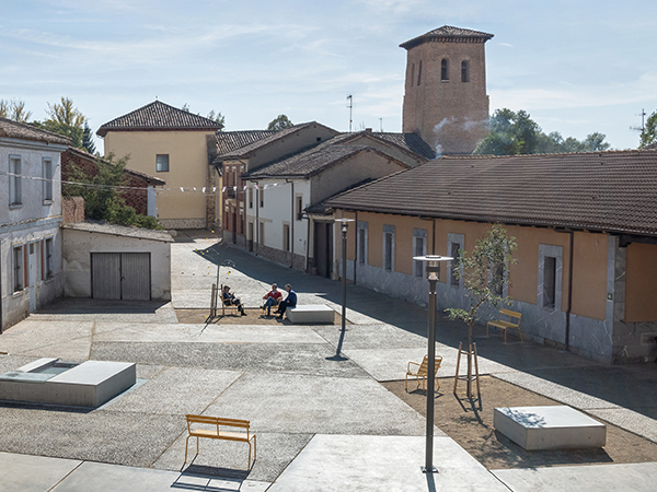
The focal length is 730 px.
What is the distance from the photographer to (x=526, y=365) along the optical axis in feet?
54.8

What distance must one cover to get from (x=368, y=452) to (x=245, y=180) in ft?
119

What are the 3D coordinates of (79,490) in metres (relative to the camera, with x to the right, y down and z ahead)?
(-3.30, 3.24, 9.45)

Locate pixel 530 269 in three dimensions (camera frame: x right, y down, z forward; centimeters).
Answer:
(532, 62, 1956)

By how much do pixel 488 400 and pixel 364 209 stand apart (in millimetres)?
14656

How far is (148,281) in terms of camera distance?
1004 inches

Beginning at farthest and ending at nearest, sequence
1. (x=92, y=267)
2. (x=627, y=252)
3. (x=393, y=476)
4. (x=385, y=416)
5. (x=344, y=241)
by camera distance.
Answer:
1. (x=92, y=267)
2. (x=344, y=241)
3. (x=627, y=252)
4. (x=385, y=416)
5. (x=393, y=476)

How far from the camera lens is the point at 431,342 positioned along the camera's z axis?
34.0 feet

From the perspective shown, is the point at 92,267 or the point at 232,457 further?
the point at 92,267

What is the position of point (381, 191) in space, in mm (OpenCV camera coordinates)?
(2110, -2165, 29212)

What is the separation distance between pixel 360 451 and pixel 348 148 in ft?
96.3

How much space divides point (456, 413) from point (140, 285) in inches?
609

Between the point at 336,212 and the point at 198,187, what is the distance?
2786 centimetres

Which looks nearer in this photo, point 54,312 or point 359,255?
point 54,312

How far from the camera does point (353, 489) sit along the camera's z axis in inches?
379

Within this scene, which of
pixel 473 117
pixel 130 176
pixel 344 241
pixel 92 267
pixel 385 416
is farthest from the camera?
pixel 473 117

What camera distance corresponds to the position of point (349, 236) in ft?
100

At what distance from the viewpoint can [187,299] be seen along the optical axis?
26238 millimetres

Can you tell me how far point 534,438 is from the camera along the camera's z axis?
1109 centimetres

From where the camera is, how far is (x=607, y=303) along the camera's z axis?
16.8 m

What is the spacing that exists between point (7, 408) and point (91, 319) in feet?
29.1

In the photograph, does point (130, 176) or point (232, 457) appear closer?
point (232, 457)

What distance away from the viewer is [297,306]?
23.4 m
